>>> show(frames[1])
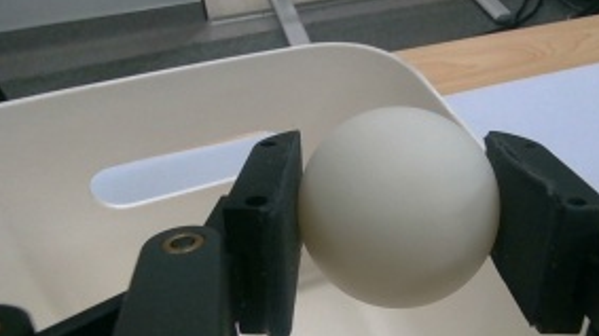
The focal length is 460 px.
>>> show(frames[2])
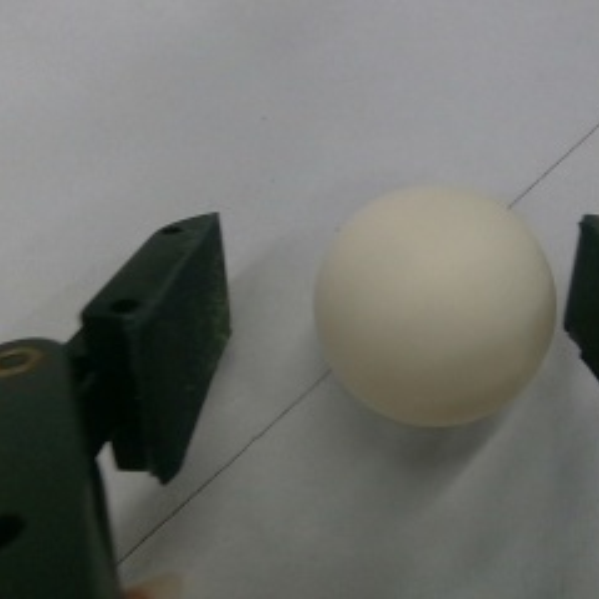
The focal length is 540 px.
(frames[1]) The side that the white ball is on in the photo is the right.
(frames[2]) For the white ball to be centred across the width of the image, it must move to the left.
